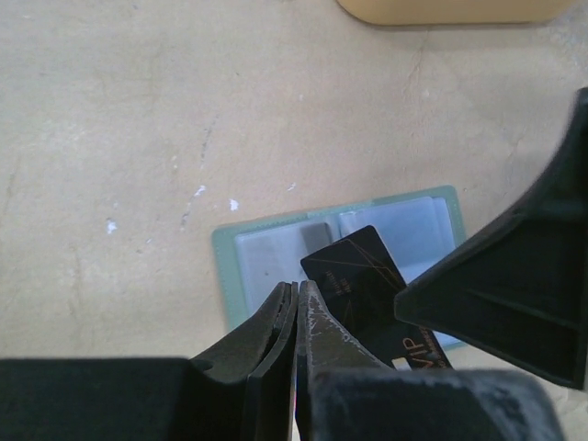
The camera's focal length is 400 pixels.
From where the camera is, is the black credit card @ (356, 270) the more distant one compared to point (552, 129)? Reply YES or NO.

NO

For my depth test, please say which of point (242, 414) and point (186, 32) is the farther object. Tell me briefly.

Point (186, 32) sits farther back.

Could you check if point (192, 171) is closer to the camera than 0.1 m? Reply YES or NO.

NO

